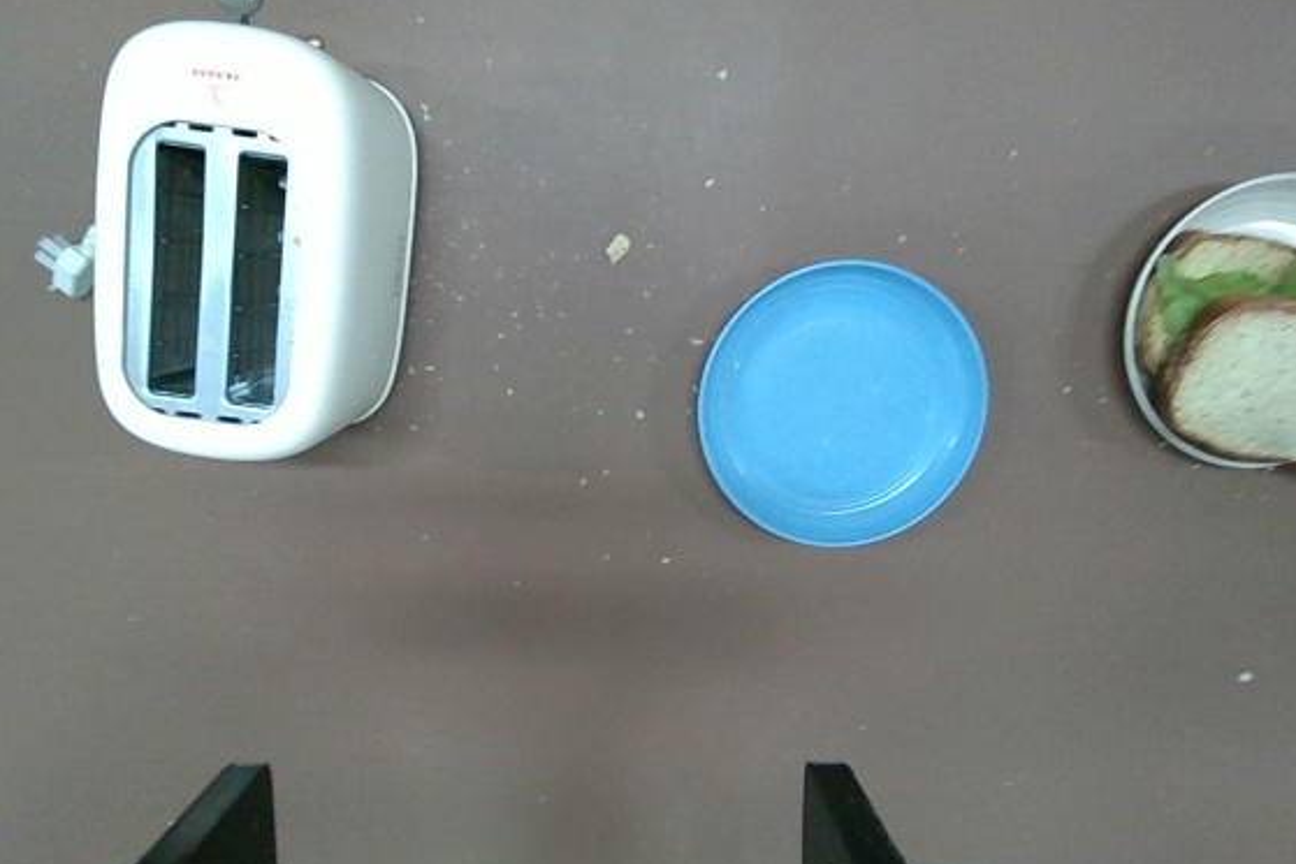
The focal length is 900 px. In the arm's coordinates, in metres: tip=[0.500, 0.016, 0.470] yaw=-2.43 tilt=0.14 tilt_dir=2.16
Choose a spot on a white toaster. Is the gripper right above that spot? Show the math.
White toaster: at (253, 160)
Where the gripper would land: (595, 374)
Offset right in the image ~ -0.169 m
Offset up in the image ~ 0.138 m
Image right, in the arm's axes = (cos(yaw), sin(yaw)) = (cos(-2.43), sin(-2.43)) = (-0.757, -0.653)
Image up, in the arm's axes = (-sin(yaw), cos(yaw)) = (0.653, -0.757)
Move = offset right * image right + offset up * image up = -0.169 * (-0.757, -0.653) + 0.138 * (0.653, -0.757) = (0.218, 0.006) m
New position = tip + move = (0.500, 0.016) + (0.218, 0.006) = (0.718, 0.022) m
Length of the move = sqrt(0.218**2 + 0.006**2) = 0.218 m
Lined up (within 0.02 m)? 0.218 >= 0.02, so no
